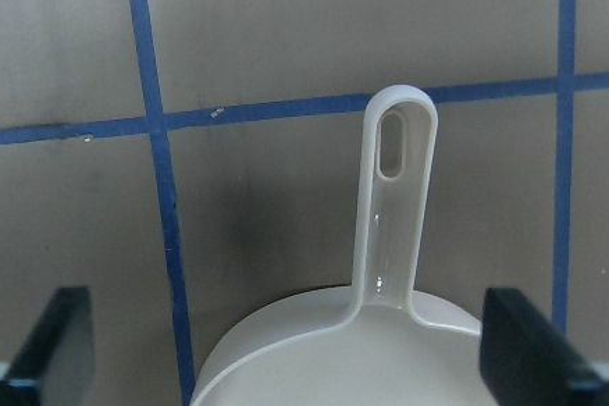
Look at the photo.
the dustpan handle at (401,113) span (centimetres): 13
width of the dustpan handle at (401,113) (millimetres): 39
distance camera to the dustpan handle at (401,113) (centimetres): 37
